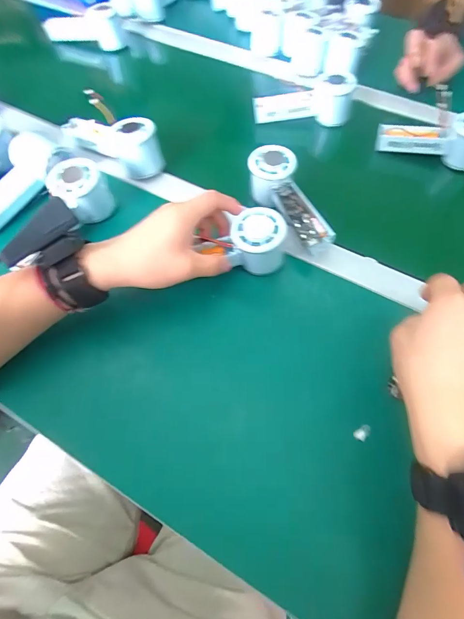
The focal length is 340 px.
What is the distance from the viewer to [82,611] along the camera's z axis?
1.234 feet

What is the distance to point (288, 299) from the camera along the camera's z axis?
39.0cm

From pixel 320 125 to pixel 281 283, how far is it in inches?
12.77

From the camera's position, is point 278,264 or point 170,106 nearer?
point 278,264

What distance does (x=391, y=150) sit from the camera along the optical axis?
48.6cm

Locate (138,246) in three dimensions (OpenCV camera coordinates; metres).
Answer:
(-0.087, -0.061, 0.323)

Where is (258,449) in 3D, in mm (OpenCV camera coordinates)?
(29, 141, 352)

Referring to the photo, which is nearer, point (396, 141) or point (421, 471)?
point (421, 471)

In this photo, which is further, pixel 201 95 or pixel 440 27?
pixel 201 95

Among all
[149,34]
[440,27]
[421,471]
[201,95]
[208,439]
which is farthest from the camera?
[201,95]

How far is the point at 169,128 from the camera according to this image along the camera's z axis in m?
1.129

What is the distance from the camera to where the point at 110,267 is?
31.7 cm

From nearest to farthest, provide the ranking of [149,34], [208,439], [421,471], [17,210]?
1. [421,471]
2. [208,439]
3. [17,210]
4. [149,34]

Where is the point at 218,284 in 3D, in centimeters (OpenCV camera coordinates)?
(-1.4, -3.1, 39.5)

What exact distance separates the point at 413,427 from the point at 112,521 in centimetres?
42.1

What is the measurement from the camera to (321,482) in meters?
0.322

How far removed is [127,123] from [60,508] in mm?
502

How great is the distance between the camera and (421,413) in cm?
23.6

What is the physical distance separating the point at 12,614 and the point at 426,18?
1.001 meters

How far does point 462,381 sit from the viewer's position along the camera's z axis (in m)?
0.225

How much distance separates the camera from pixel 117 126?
0.443m

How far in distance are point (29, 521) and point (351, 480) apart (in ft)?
1.284

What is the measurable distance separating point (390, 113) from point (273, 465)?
572mm
